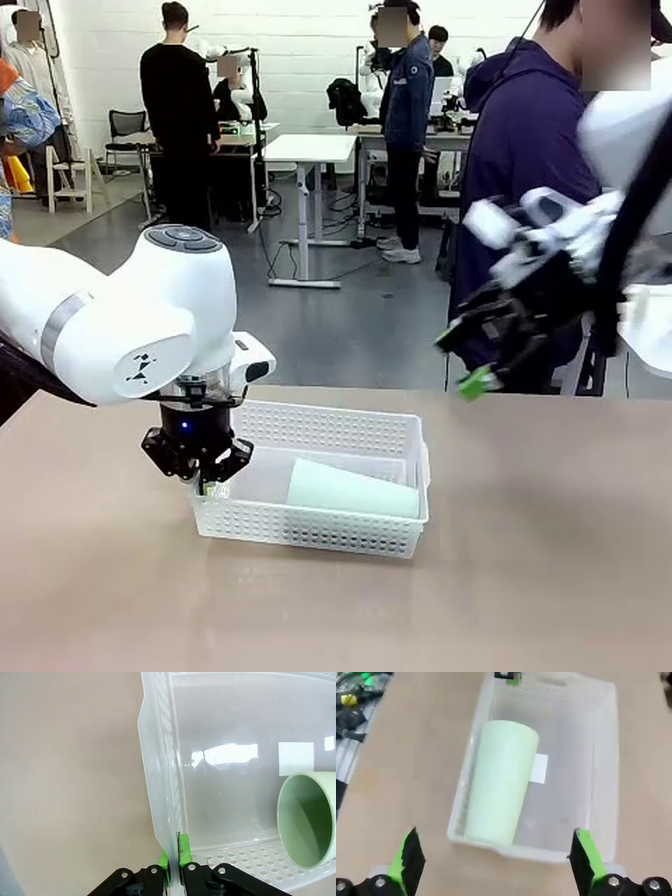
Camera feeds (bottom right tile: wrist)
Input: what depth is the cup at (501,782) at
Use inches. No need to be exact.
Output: roughly 13 inches
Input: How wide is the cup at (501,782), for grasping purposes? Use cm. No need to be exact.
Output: roughly 7 centimeters
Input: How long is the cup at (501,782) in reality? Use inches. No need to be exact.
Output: roughly 6 inches
